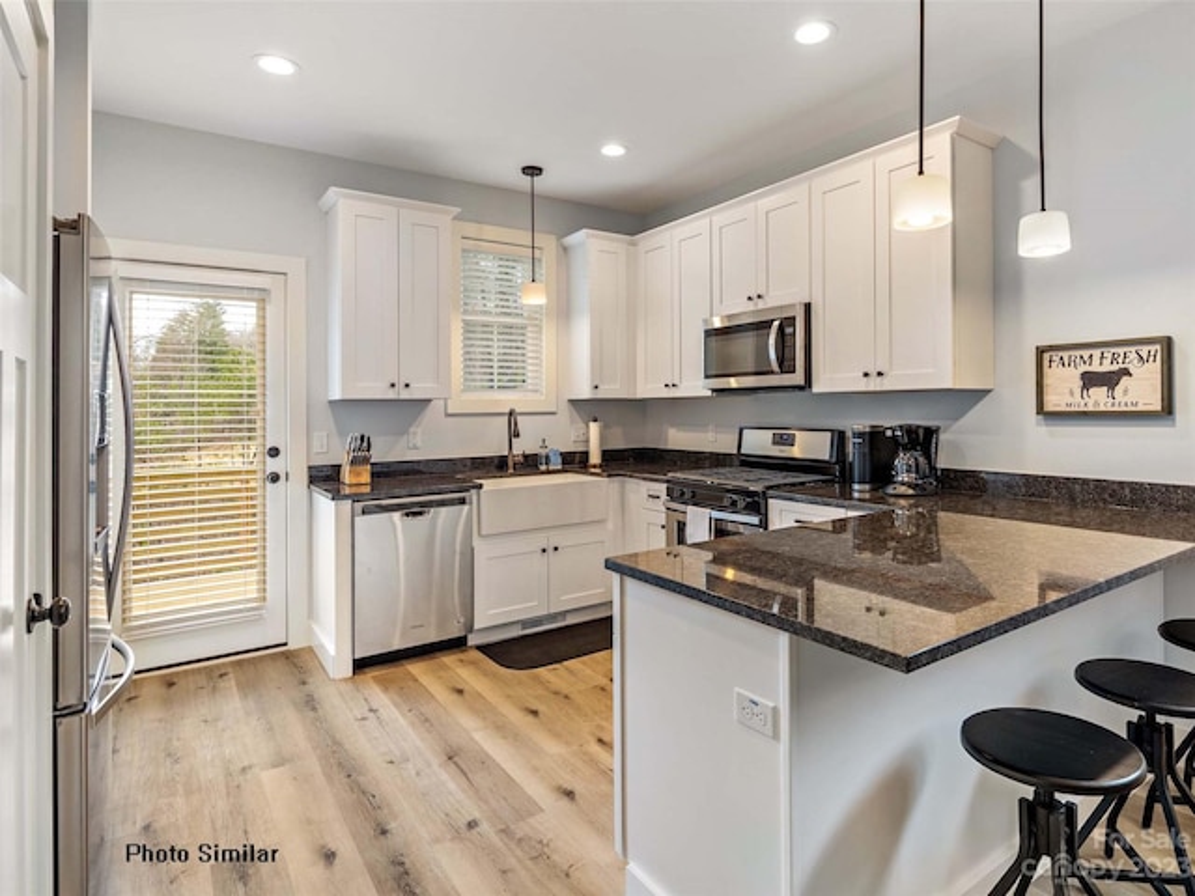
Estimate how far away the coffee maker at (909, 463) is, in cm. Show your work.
Edges: (911, 424), (911, 494)
Actual span ≈ 32.3 cm
Span in the image = 494 − 424 = 70 px
Focal length ≈ 680 px
Depth = focal length × actual span ÷ span in the image = 680 × 32.3 ÷ 70 = 313.8 cm
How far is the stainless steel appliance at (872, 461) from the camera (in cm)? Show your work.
Edges: (872, 424), (872, 489)
Actual span ≈ 30.8 cm
Span in the image = 489 − 424 = 65 px
Depth = focal length × actual span ÷ span in the image = 680 × 30.8 ÷ 65 = 322.2 cm
